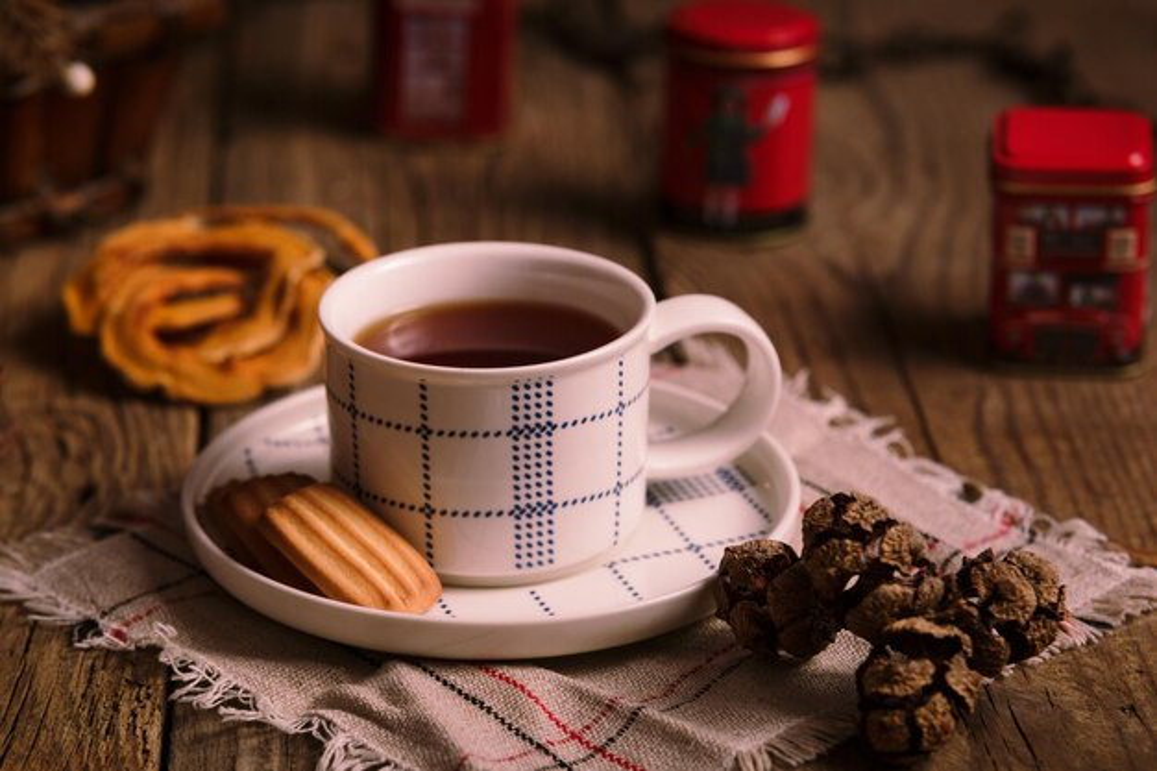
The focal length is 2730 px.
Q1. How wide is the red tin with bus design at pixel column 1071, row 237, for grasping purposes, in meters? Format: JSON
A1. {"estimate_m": 0.046}

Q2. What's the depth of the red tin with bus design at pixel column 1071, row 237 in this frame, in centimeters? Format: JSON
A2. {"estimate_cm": 81.0}

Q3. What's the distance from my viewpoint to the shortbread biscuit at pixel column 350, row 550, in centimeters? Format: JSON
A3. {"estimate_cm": 65.1}

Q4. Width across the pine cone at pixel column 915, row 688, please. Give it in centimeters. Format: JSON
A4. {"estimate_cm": 2.7}

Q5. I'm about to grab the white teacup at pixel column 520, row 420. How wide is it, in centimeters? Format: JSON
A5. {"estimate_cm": 10.8}

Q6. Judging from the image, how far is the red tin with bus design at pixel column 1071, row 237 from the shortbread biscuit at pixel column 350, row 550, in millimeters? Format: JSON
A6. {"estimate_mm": 268}

